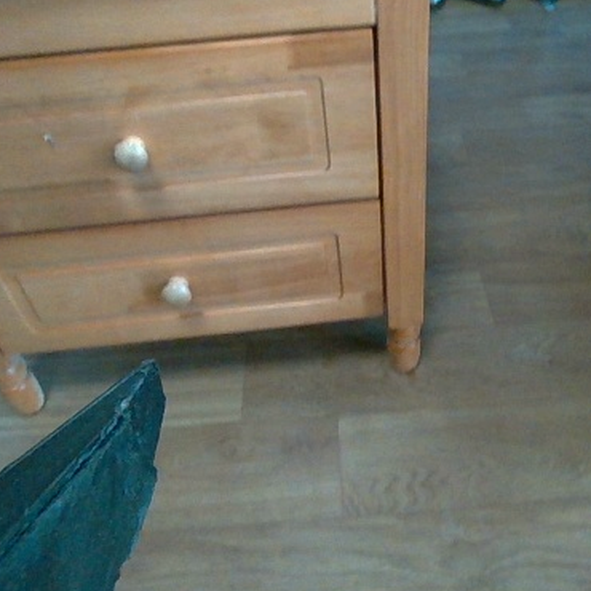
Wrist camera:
Query: how much left or right till im lined up with the drawer at pixel (133, 139)
A rough figure will do. Write numbers in words.
Result: Seven inches to the left.
Query: how far in front of the tool tip is the drawer at pixel (133, 139), along the approach
A rough figure will do. Write numbers in words.
Result: Fourteen inches.
